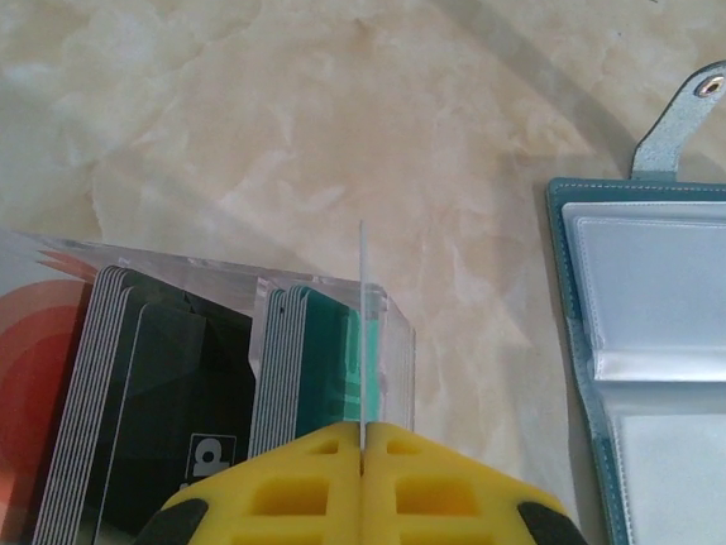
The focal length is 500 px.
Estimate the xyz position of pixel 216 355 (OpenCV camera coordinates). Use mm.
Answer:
(-37, 21, 126)

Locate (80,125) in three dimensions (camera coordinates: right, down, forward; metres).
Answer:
(-0.110, -0.057, 0.190)

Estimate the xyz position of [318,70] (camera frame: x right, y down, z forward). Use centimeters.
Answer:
(-1.9, -8.7, 21.2)

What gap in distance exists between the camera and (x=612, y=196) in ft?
0.663

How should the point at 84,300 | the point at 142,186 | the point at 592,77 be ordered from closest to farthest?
1. the point at 84,300
2. the point at 142,186
3. the point at 592,77

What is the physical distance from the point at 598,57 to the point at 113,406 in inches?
9.76

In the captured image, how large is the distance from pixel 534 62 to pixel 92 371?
220 millimetres

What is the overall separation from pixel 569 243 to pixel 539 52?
0.328 feet

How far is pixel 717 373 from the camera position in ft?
0.597

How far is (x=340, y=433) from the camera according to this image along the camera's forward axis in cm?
8.6

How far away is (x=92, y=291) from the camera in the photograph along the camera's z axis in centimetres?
10.8

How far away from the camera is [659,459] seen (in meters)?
0.168

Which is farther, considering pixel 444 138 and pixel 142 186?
pixel 444 138

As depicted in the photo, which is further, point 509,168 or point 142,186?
point 509,168

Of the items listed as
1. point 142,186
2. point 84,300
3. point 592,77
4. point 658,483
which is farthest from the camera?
point 592,77

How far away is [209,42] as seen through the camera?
0.689ft

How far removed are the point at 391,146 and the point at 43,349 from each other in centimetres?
14.6

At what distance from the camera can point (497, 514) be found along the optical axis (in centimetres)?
6.2

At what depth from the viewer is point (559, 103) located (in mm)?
223

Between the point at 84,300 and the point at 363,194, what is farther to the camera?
the point at 363,194

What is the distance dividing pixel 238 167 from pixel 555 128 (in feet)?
0.452

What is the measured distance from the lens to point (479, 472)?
72mm

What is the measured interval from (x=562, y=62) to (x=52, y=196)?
0.738ft
